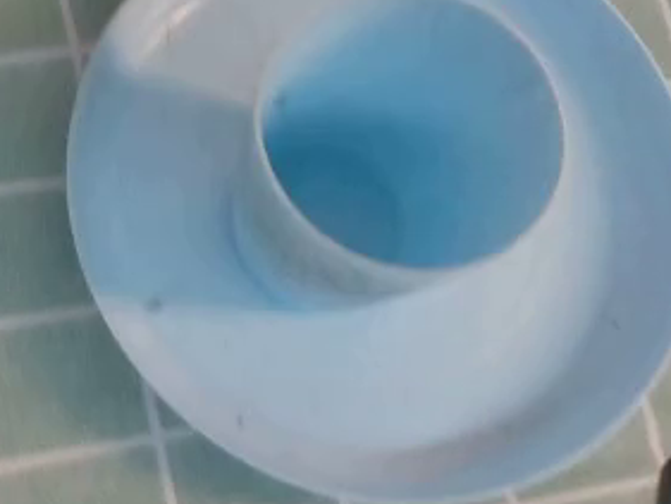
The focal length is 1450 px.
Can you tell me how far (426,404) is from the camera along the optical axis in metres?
0.445

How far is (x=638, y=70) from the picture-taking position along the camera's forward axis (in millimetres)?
484

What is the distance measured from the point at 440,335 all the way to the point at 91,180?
11.7 cm

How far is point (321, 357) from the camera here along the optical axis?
44.1cm

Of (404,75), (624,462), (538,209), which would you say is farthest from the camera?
(624,462)

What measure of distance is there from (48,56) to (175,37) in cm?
4.1

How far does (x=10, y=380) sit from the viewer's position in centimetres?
42.1

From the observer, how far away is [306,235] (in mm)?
363

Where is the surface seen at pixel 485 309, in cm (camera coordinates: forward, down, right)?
(46.0, 1.8, 4.7)

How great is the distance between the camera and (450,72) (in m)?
0.405

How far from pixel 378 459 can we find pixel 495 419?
0.131ft

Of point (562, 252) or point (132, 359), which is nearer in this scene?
point (132, 359)

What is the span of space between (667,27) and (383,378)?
0.167 meters

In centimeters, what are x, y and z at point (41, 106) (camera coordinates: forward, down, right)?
(45.1, -4.6, -9.3)

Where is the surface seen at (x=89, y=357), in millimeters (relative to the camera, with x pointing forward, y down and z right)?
(428, 31, -73)

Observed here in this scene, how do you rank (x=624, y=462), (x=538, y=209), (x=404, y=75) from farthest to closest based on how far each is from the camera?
(x=624, y=462) → (x=404, y=75) → (x=538, y=209)

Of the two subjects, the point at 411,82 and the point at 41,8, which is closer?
the point at 411,82

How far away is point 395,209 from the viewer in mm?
449

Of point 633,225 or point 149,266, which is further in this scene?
point 633,225

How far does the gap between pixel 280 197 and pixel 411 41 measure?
6.8 cm

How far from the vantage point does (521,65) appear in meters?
0.389

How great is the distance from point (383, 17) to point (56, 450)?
155 millimetres

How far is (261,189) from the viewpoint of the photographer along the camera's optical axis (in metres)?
0.375
